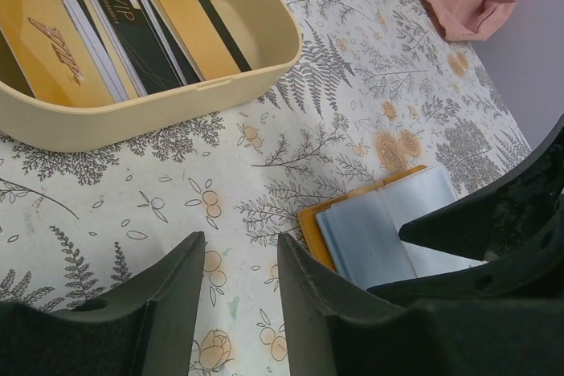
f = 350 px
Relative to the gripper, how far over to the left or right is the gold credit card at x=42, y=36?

Should be 8.9 centimetres to the left.

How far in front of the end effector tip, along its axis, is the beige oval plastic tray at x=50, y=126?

Close to 2.7 centimetres.

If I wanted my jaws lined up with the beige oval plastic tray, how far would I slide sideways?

It's 7.6 centimetres to the left.

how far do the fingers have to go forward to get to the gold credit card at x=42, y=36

About 7.1 centimetres along the axis.

